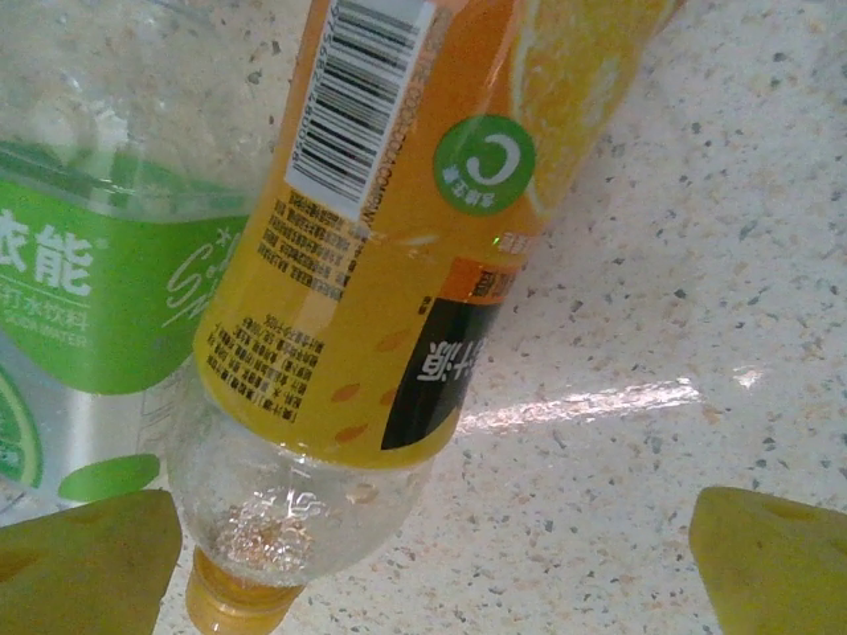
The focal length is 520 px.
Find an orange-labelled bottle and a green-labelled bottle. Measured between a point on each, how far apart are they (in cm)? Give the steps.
Orange-labelled bottle: pixel (396, 250), depth ≈ 8.4 cm
Green-labelled bottle: pixel (93, 290), depth ≈ 10.4 cm
Offset across the image ≈ 6.3 cm
Depth offset = 10.4 - 8.4 = 2.0 cm
Total distance = √(offset across the image² + depth offset²) = √(6.3² + 2.0²) = 6.6 cm
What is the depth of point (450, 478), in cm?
16.1
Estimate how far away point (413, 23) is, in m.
0.07
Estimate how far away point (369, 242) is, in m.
0.08
